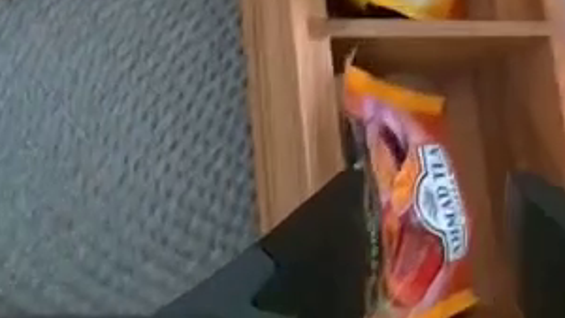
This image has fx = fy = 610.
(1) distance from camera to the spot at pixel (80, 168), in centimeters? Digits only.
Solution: 16.4
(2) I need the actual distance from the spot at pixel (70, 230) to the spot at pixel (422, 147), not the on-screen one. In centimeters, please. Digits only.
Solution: 9.0
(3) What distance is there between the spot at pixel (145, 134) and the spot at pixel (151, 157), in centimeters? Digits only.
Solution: 0.6
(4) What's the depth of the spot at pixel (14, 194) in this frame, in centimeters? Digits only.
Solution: 16.0
